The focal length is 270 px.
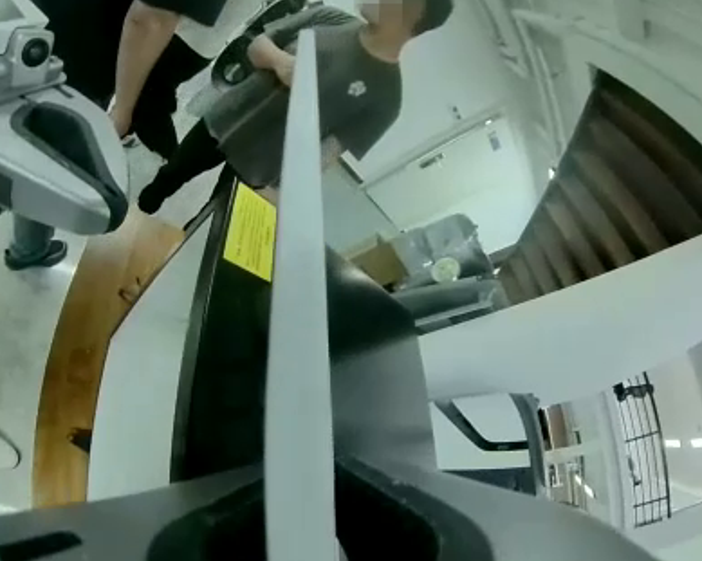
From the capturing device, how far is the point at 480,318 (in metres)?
1.073

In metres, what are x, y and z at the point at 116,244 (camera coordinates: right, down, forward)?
(-0.548, -0.106, 0.517)

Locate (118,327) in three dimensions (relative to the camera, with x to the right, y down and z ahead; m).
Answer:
(-0.394, 0.067, 0.363)

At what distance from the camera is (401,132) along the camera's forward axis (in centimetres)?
316.7

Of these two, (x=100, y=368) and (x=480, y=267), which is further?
(x=480, y=267)

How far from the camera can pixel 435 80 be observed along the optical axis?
2.645 metres

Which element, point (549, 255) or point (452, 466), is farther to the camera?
point (549, 255)

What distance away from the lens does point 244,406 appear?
130 millimetres

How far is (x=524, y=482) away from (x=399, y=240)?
1.961 metres

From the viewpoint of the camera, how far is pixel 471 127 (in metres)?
2.999

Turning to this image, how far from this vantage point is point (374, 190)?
3833 millimetres

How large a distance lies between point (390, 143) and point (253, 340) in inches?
142.92

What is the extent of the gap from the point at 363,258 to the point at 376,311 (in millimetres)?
1773

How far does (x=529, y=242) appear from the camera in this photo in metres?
2.502

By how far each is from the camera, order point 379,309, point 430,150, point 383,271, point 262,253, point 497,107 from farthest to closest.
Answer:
point 430,150 → point 497,107 → point 383,271 → point 379,309 → point 262,253

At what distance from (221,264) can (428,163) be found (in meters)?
3.771

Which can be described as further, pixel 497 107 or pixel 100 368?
pixel 497 107

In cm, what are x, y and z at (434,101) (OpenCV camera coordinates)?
(94.6, -202.6, 283.9)

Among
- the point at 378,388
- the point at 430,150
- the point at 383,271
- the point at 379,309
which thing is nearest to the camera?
the point at 378,388

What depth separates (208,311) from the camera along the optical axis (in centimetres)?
13.8

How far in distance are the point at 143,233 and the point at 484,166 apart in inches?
151.03

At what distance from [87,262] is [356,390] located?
0.632m

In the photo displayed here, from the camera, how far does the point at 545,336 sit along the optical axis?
38.08 inches
